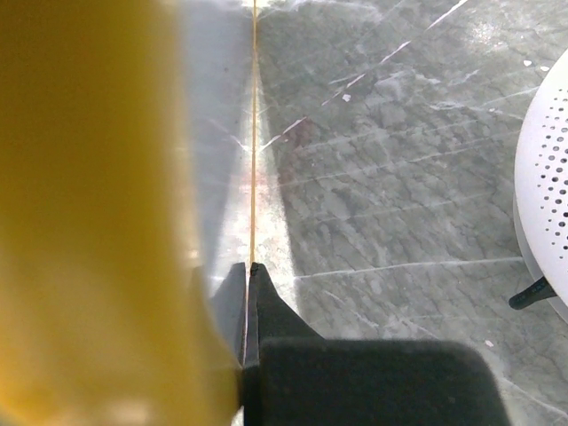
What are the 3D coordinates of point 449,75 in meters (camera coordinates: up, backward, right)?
(0.098, -0.281, 0.117)

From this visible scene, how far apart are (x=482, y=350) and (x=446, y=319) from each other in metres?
0.025

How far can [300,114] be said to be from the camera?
336 millimetres

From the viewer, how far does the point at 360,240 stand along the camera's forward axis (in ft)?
0.946

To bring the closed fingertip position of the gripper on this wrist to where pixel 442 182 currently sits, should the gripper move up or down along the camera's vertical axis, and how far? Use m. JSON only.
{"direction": "up", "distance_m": 0.039}

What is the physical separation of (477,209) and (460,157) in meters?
0.038

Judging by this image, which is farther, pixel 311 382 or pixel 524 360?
pixel 524 360

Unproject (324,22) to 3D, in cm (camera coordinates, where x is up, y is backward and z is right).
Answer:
(17.0, -34.3, 3.5)

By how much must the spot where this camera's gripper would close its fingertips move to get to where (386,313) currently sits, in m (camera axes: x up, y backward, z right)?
(-0.051, -0.121, 0.085)

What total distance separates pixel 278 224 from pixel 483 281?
0.506 ft

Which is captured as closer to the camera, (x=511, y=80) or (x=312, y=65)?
(x=511, y=80)

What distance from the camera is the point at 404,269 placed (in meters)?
0.269

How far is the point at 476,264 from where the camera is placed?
24.9 centimetres

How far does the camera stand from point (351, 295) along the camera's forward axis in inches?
11.14

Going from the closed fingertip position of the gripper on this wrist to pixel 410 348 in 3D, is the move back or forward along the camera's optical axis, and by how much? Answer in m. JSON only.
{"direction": "back", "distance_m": 0.113}

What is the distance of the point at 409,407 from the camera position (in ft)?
0.104

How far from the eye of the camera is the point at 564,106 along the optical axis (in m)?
0.185

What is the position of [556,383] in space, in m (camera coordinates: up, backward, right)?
(-0.094, -0.220, 0.149)

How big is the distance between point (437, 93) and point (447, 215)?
8.9cm

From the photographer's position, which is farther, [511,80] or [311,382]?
[511,80]

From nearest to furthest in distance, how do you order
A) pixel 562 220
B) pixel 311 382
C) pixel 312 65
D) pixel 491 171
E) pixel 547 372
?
1. pixel 311 382
2. pixel 562 220
3. pixel 547 372
4. pixel 491 171
5. pixel 312 65

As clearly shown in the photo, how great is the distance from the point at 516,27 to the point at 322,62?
14.1 cm

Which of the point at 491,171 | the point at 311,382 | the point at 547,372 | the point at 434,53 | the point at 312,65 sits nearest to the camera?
the point at 311,382

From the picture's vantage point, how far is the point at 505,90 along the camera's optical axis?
0.858 ft

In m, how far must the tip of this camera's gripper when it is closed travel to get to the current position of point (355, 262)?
0.155

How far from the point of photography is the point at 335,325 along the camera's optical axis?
0.284 m

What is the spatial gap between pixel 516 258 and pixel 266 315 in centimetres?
21.0
